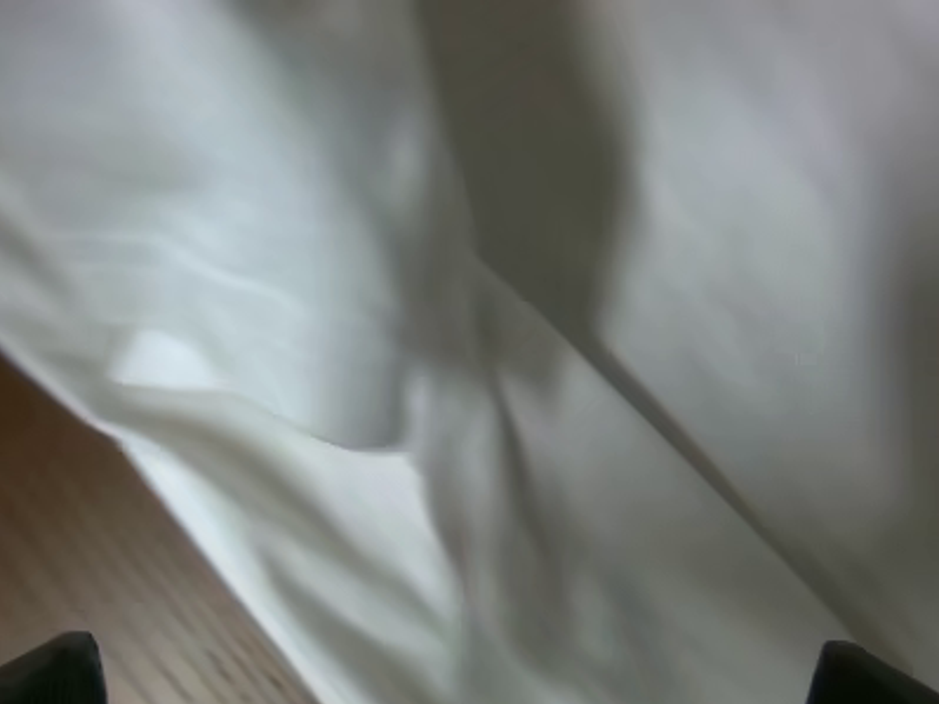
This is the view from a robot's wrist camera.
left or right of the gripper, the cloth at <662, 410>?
right
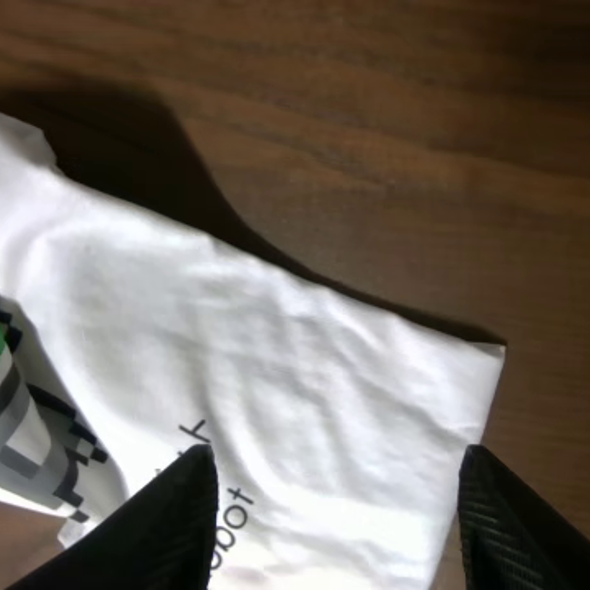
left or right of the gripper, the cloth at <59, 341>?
left
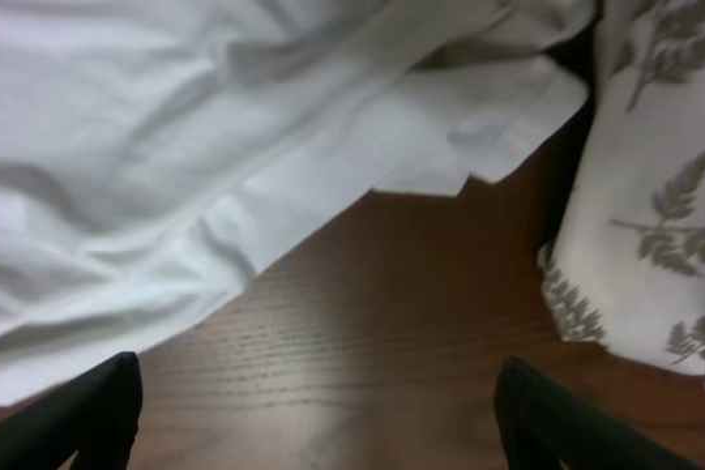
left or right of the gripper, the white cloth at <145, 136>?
left
